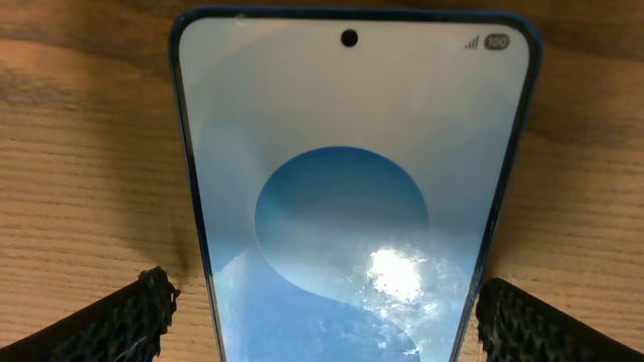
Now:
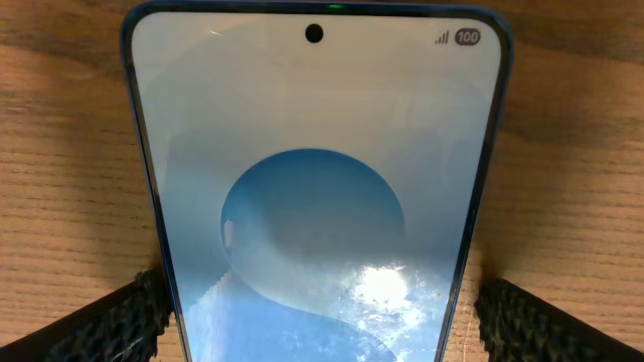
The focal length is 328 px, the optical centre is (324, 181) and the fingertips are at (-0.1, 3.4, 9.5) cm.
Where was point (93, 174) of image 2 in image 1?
[137, 167]
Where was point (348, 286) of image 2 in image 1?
[373, 276]
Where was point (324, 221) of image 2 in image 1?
[350, 214]
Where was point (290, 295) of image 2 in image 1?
[315, 282]
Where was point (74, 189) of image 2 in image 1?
[121, 180]
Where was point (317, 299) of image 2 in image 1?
[341, 287]
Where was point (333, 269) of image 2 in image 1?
[357, 259]
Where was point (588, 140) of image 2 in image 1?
[611, 141]
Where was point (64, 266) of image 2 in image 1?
[109, 251]
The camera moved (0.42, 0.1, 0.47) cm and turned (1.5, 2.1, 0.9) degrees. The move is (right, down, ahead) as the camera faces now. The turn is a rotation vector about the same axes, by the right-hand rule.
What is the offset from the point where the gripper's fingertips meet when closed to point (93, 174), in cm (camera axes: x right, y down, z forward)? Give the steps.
In image 1: (137, 167)
Lens distortion: small
Without the rotation = (137, 167) rotated by (-1.5, -2.1, -0.9) degrees = (121, 178)
Shift in x = 121 - 93 = 28 px
Pixels from centre = 121 - 324 = -203 px
Depth = (focal length * move right - pixels from centre * move ahead) / shift = (328 * 0.42 - (-203) * 0.47) / 28 = (137.76 - (-95.41)) / 28 = 233.17 / 28 = 8.3 cm
Right of the camera = (x - centre x) * depth / focal length = (93 - 324) * 8.3 / 328 = -5.8 cm
Down from the camera = (y - centre y) * depth / focal length = (174 - 181) * 8.3 / 328 = -0.2 cm
Offset = (right, down, depth) - fingertips = (-5.8, -0.2, 8.3) - (-0.1, 3.4, 9.5) = (-5.7, -3.6, -1.2) cm
Between the fingers? no
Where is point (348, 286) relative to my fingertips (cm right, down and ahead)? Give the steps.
In image 1: (373, 276)
Lens distortion: small
Without the rotation = (373, 276) rotated by (-1.5, -2.1, -0.9) degrees = (363, 284)
Shift in x = 363 - 348 = 15 px
Pixels from centre = 363 - 324 = 39 px
Depth = (focal length * move right - pixels from centre * move ahead) / shift = (328 * 0.42 - 39 * 0.47) / 15 = (137.76 - 18.33) / 15 = 119.43 / 15 = 8.0 cm
Right of the camera = (x - centre x) * depth / focal length = (348 - 324) * 8.0 / 328 = 0.6 cm
Down from the camera = (y - centre y) * depth / focal length = (286 - 181) * 8.0 / 328 = 2.6 cm
Offset = (right, down, depth) - fingertips = (0.6, 2.6, 8.0) - (-0.1, 3.4, 9.5) = (0.7, -0.8, -1.5) cm
Between the fingers? maybe
